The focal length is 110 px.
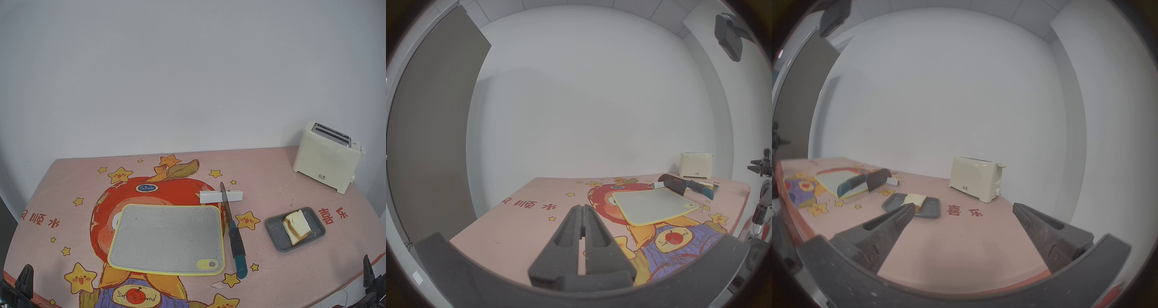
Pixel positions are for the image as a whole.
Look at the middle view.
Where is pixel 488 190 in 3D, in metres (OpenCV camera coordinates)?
(-0.673, 0.281, 0.606)

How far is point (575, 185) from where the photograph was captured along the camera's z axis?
498mm

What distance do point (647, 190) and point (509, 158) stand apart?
30.94 inches

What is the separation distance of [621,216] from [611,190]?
0.195 meters

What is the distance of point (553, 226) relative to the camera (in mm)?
202

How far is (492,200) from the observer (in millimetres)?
608

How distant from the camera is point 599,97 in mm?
616

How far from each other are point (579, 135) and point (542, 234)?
0.531 metres

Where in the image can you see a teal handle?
(696, 187)

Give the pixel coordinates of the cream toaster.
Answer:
[695,164]

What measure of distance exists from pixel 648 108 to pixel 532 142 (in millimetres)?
833

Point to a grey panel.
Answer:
(430, 132)

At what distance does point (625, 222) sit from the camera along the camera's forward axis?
208 mm

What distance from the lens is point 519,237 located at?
156 millimetres

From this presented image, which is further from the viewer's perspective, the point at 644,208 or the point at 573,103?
the point at 573,103

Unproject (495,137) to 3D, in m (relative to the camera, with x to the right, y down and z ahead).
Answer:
(-0.567, -0.113, 0.598)

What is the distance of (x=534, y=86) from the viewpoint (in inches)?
23.49

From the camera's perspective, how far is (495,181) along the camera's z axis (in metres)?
0.606
